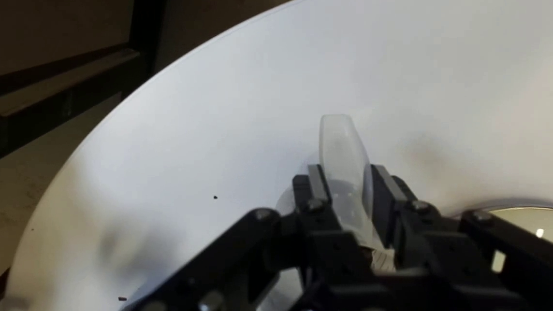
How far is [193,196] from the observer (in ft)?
1.000

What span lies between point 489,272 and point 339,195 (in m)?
0.084

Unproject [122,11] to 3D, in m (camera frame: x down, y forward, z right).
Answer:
(-0.416, 1.022, -0.446)

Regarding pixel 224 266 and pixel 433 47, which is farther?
pixel 433 47

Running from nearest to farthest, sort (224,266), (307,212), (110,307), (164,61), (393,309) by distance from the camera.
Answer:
(393,309) → (224,266) → (307,212) → (110,307) → (164,61)

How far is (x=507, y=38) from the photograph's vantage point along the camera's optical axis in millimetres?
259

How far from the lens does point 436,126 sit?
28.2cm

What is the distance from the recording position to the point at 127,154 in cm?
29.0

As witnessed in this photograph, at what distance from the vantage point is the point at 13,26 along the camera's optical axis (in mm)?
1026

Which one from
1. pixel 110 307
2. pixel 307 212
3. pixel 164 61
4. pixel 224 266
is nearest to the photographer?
pixel 224 266

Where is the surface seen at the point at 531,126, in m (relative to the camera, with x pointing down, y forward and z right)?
(-0.023, 0.282, 0.203)

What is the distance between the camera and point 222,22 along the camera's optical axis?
1058 millimetres

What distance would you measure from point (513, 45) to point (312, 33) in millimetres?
150

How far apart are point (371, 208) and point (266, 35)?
158 mm

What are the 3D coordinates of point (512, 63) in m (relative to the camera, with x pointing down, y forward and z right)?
(-0.070, 0.265, 0.177)

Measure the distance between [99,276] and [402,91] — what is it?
0.316 meters

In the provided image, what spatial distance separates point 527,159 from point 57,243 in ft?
1.349

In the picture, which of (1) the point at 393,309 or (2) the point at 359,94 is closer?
(1) the point at 393,309

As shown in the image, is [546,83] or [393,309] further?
[546,83]

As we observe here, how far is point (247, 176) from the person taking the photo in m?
0.298

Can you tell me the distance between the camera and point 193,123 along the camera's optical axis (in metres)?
0.280

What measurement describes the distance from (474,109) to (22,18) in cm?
121.0

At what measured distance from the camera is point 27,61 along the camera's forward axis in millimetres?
1056
